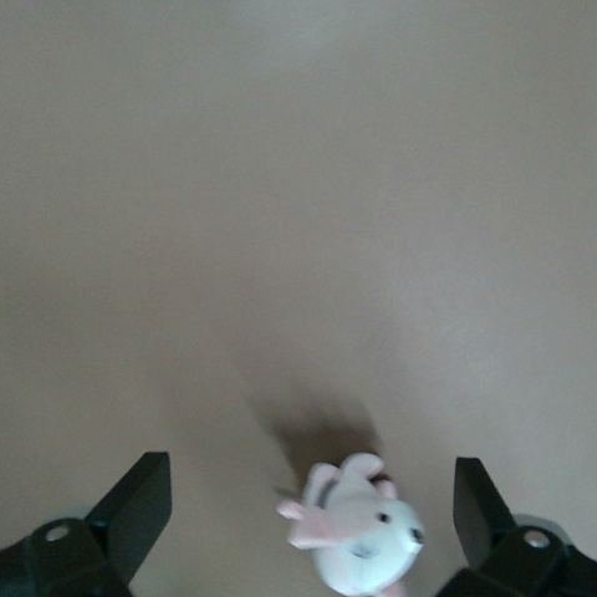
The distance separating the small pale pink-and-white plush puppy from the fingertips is 36 cm.
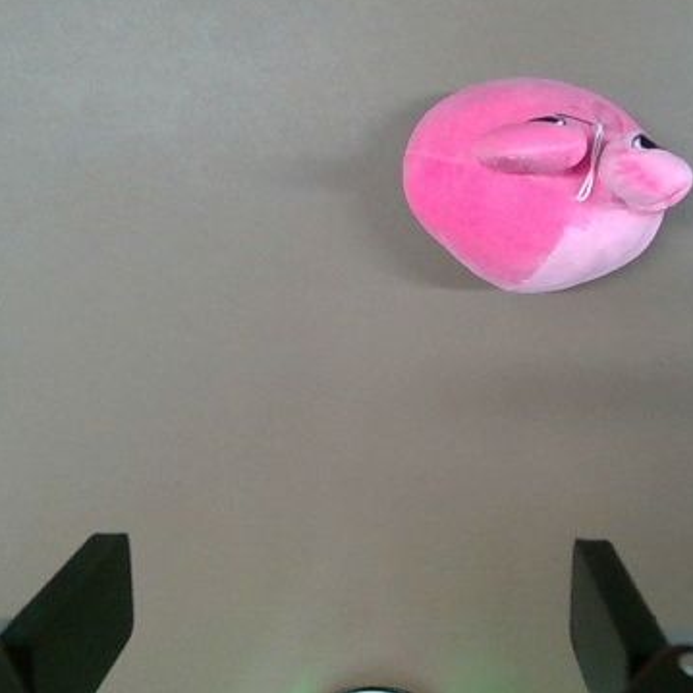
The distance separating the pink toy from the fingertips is 34 cm.
